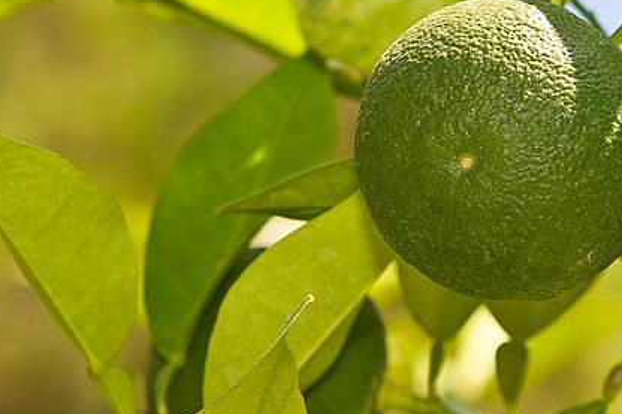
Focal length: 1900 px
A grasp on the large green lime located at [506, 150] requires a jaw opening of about 5.8 cm.
